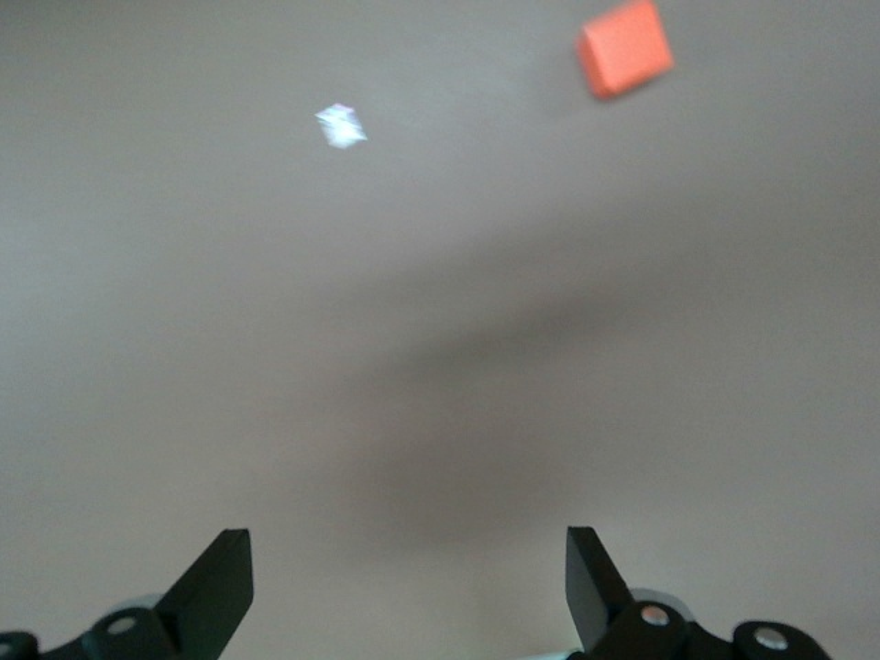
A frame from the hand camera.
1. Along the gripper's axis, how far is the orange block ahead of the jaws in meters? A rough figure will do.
0.26 metres
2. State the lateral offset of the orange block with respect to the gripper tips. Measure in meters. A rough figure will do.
right 0.15 metres
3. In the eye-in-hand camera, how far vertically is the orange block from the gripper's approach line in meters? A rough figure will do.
up 0.26 metres
